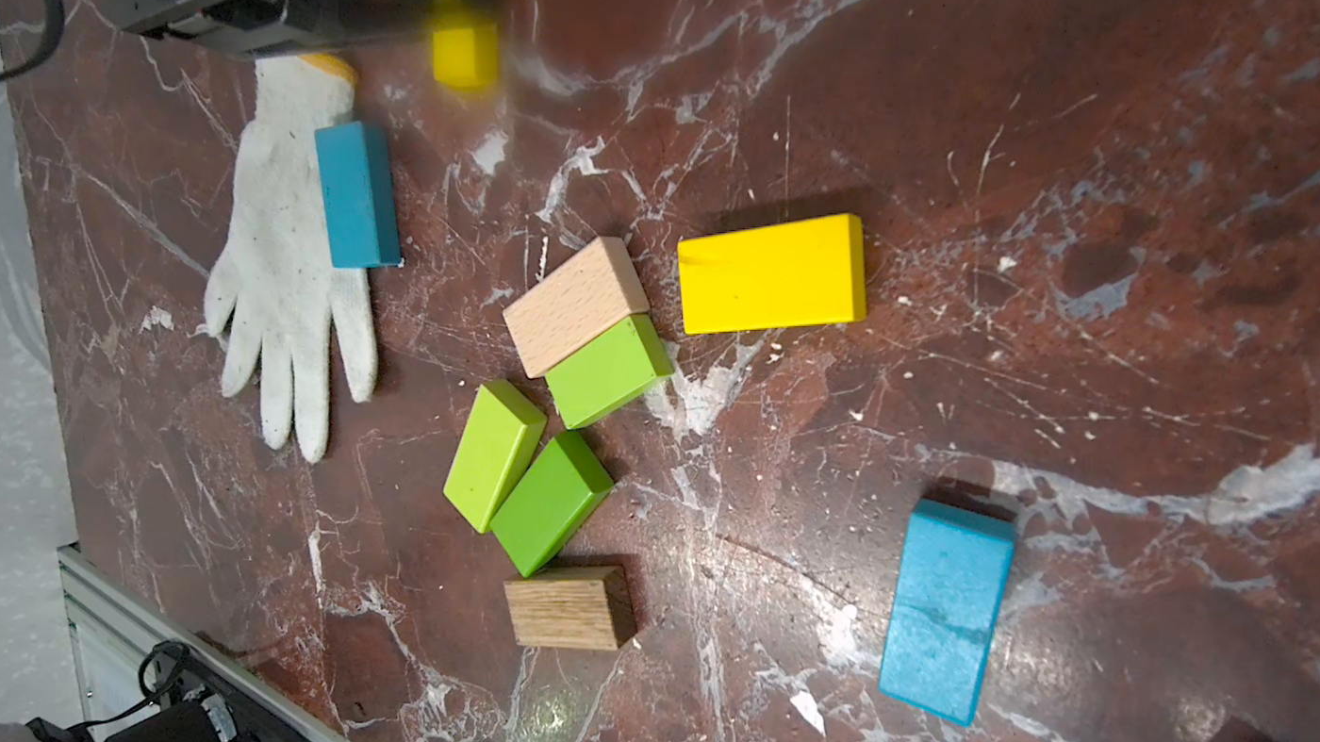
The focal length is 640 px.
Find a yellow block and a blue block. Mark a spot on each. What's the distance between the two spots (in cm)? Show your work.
Yellow block: at (772, 275), depth ≈ 20.4 cm
Blue block: at (961, 547), depth ≈ 18.8 cm
Offset across the image ≈ 9.5 cm
Depth offset = 20.4 - 18.8 = 1.6 cm
Distance = √(offset across the image² + depth offset²) = √(9.5² + 1.6²) = 9.6 cm
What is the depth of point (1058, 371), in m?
0.182
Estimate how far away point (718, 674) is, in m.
0.257
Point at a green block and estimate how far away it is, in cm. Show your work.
Position in the image: (565, 484)
Edge pixels: (522, 480), (578, 528)
Span in the image = √((578 - 522)² + (528 - 480)²) = 74 px
True span ≈ 3.2 cm
Distance from the camera = focal length × true span / span in the image = 640 × 3.2 / 74 = 27.7 cm
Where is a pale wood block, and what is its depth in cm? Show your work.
Position in the image: (590, 291)
Edge pixels: (553, 272), (593, 339)
Span in the image = √((593 - 553)² + (339 - 272)²) = 78 px
True span ≈ 3.0 cm
Distance from the camera = focal length × true span / span in the image = 640 × 3.0 / 78 = 24.6 cm
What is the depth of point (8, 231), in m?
0.559
